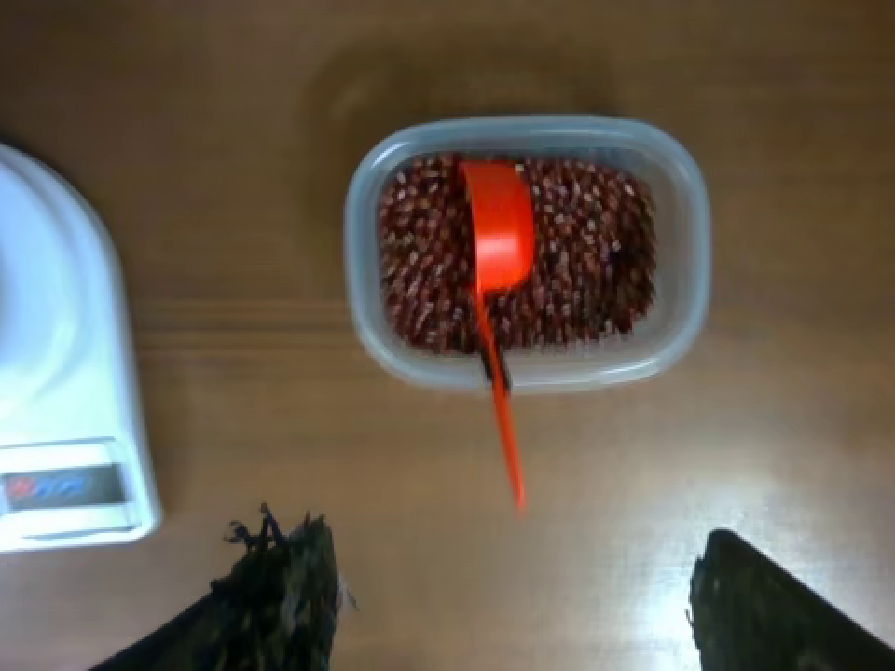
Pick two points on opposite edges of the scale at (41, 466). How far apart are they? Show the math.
Physical size ≈ 20.8 cm
Edge pixels: (46, 168), (46, 547)
Apparent size = 547 - 168 = 379 px
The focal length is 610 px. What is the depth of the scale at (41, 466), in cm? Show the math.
Distance from the camera = focal length × physical size / apparent size = 610 × 20.8 / 379 = 33.5 cm
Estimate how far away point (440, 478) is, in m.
0.355
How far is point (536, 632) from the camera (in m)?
0.370
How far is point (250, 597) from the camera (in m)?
0.068
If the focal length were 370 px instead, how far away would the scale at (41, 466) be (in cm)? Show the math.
Distance from the camera = focal length × physical size / apparent size = 370 × 20.8 / 379 = 20.3 cm
